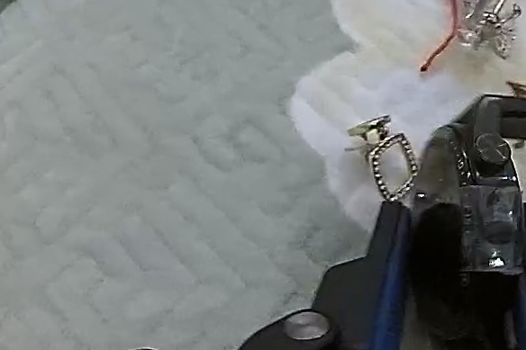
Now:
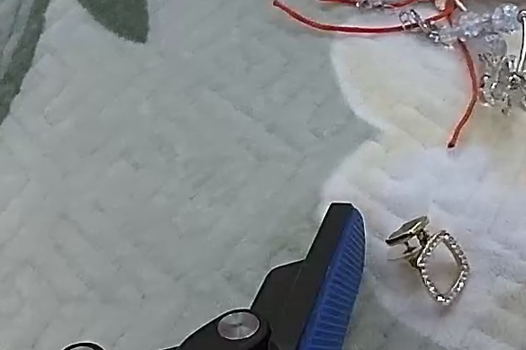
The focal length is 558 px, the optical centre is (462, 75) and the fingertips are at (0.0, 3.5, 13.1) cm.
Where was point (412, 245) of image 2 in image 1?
[370, 138]
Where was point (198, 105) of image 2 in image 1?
[200, 0]
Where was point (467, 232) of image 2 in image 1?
[423, 143]
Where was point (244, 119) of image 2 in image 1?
[239, 16]
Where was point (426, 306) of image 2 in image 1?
[373, 201]
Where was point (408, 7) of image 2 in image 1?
out of view
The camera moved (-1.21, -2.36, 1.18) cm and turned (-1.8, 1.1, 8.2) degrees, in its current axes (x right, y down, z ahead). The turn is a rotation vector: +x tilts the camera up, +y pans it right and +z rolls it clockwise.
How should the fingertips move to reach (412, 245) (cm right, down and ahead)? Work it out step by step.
In image 1: (370, 138)
Lens distortion: small
Corrected for the turn = (370, 138) rotated by (1.8, -1.1, -8.2) degrees = (368, 134)
Shift in y = 134 − 245 = -111 px
Pixels from centre = 134 − 75 = 59 px
Depth = (focal length × move down − pixels from centre × move ahead) ÷ shift = (558 × (-2.36) − 59 × 1.18) ÷ (-111) = (-1316.88 − 69.62) ÷ (-111) = -1386.5 ÷ (-111) = 12.5 cm
Right of the camera = (x − centre x) × depth ÷ focal length = (412 − 462) × 12.5 ÷ 558 = -1.1 cm
Down from the camera = (y − centre y) × depth ÷ focal length = (245 − 75) × 12.5 ÷ 558 = 3.8 cm
From the fingertips = (right, down, depth) − fingertips = (-1.1, 3.8, 12.5) − (0.0, 3.5, 13.1) = (-1.1, 0.3, -0.6) cm
Between the fingers? yes
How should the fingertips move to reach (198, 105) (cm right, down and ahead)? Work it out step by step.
In image 1: (200, 0)
Lens distortion: too large to triangulate
Depth ≈ 13.6 cm
Right of the camera ≈ -7.0 cm
Down from the camera ≈ 0.8 cm
From the fingertips = (right, down, depth) − fingertips = (-7.0, 0.8, 13.6) − (0.0, 3.5, 13.1) = (-7.0, -2.7, 0.5) cm
Between the fingers? no
